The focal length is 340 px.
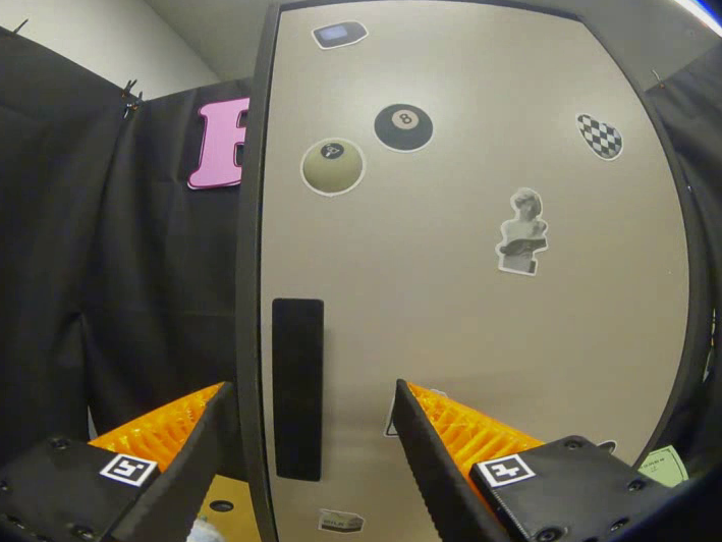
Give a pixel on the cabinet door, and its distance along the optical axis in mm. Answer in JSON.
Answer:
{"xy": [478, 306], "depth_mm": 204}

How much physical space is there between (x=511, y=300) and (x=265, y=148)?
0.22 meters

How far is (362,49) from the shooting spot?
22.8 cm

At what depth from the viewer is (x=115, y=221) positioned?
63.5cm

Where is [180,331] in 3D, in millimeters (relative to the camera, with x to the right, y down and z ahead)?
(-403, 164, 645)

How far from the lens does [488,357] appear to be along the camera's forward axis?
201 millimetres

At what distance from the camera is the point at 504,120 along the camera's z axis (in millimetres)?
209

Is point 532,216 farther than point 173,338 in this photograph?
No

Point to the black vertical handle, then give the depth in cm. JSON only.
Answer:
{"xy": [297, 389], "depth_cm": 18.0}

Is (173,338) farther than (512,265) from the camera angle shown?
Yes

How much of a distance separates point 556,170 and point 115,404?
99.7cm

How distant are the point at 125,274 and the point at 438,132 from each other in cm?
75.3

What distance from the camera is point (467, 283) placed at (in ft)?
0.68

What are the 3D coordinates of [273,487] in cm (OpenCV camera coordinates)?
(-6.3, 20.7, 20.7)

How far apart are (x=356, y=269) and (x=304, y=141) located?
0.12 meters

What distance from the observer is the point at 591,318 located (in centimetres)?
19.1

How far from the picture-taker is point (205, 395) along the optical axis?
126 mm

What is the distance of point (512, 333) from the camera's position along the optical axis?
20.0cm
